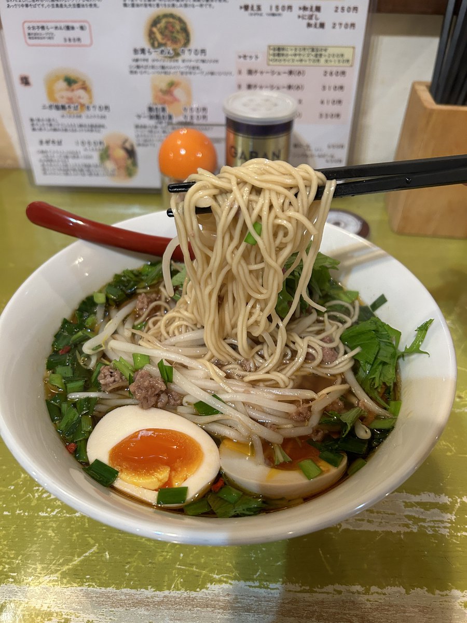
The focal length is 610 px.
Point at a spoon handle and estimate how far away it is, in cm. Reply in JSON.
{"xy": [97, 231], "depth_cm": 35.6}
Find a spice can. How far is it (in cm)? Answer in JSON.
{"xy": [258, 125], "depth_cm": 39.6}
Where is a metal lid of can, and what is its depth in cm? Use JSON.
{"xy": [260, 107], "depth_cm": 40.1}
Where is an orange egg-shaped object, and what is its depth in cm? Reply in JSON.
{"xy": [186, 153], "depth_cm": 40.8}
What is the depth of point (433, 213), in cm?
43.3
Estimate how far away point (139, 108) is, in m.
0.441
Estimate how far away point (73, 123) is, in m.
0.447
